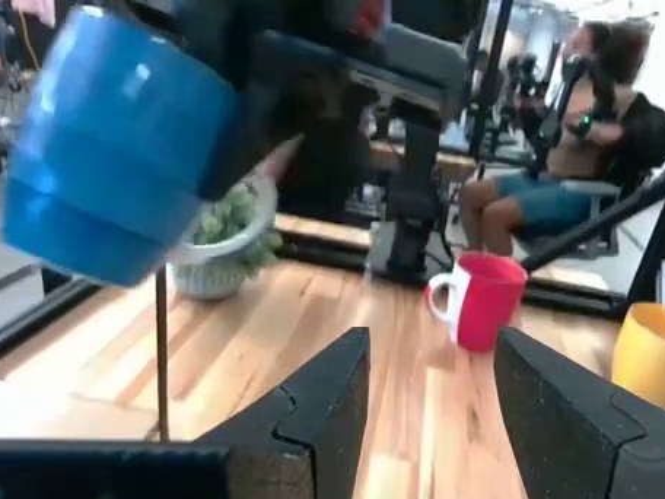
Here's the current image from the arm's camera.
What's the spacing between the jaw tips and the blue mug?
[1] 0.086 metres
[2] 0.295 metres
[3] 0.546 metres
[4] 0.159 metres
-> 4
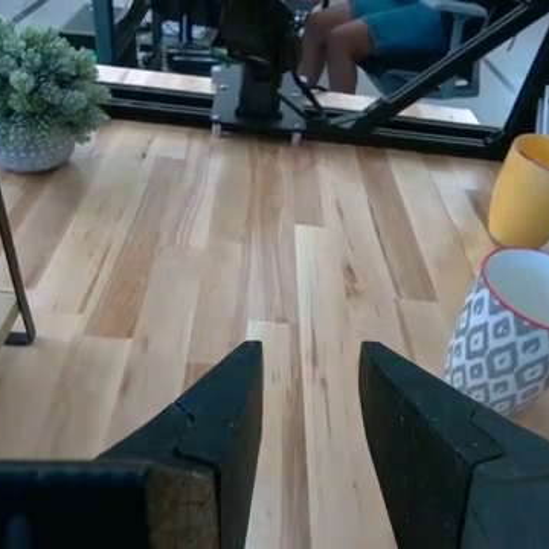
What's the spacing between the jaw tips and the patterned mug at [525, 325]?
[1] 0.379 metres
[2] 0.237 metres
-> 2
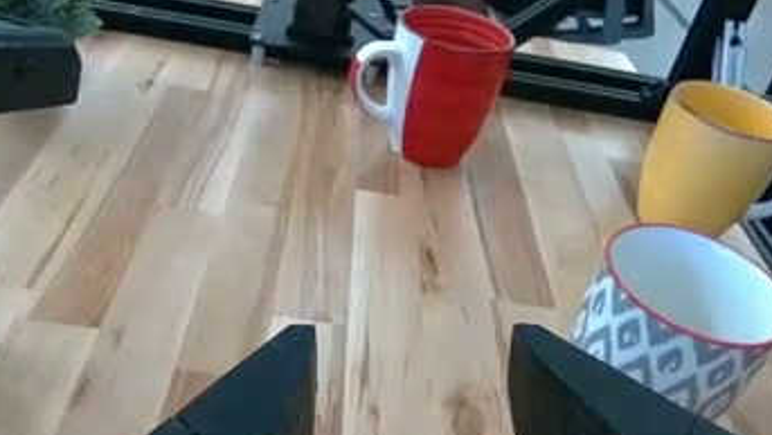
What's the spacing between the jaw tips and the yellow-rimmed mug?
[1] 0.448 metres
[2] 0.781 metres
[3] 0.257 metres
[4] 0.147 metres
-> 1
